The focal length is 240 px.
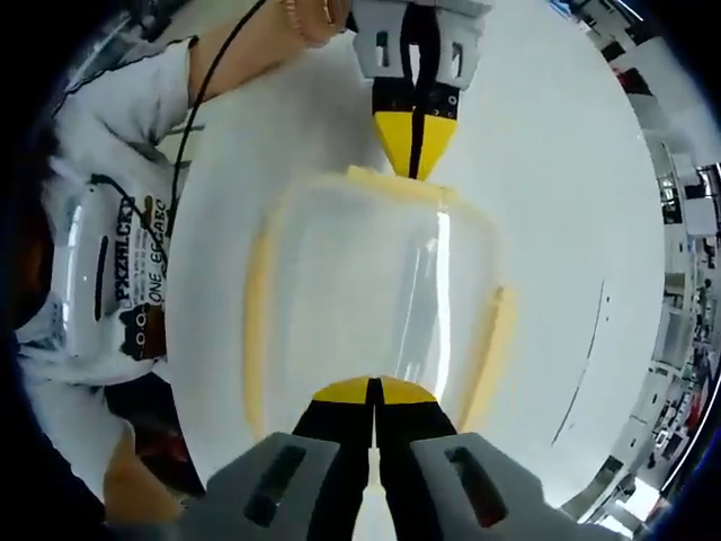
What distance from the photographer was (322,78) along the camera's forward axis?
18.8cm

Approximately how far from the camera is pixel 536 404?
234 millimetres

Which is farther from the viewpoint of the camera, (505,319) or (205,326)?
(505,319)

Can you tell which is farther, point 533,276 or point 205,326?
point 533,276

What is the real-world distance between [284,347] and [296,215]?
0.116 meters

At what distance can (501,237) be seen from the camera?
8.54 inches

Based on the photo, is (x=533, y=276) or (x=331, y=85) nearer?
(x=331, y=85)

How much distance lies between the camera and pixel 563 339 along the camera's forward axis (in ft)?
0.774

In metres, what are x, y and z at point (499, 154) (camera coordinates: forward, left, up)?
(0.215, -0.141, 0.134)

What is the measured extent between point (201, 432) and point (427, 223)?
0.348 m

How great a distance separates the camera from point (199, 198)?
0.178 m

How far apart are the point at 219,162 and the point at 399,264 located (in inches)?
8.01

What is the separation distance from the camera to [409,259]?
205 mm

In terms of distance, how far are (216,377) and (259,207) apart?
17.1 centimetres

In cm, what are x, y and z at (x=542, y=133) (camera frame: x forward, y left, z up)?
(22.5, -23.6, 19.8)

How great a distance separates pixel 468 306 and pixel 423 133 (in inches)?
6.25

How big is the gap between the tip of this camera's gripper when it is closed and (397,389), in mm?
36

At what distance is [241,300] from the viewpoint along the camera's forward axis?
0.616ft

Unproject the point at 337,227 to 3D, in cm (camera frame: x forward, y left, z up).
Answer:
(19.6, 3.0, 4.0)

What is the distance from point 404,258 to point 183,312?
0.736ft

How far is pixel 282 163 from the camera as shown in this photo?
188 mm

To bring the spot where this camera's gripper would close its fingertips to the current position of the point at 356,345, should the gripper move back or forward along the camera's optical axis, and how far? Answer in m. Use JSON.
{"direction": "forward", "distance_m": 0.074}

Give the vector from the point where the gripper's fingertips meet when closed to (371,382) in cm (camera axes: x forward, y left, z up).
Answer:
(-2.8, 1.2, 0.7)

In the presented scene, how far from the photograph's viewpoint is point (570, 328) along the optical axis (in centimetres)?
23.7

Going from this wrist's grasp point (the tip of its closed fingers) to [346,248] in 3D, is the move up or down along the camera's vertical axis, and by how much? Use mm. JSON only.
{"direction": "up", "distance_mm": 77}
